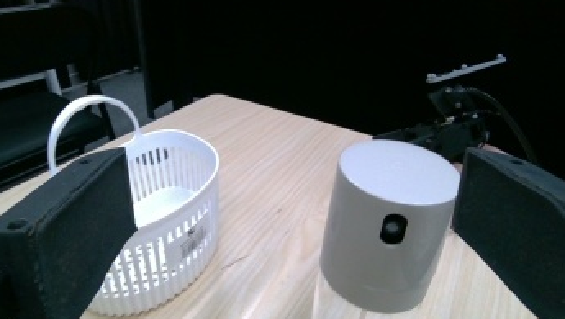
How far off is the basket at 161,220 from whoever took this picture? About 25.2 centimetres from the camera.
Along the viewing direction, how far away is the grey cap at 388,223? I'd say 15.6 centimetres.
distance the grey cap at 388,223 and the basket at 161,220 approx 16.5 centimetres
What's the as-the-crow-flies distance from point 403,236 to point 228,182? approx 33.1 centimetres
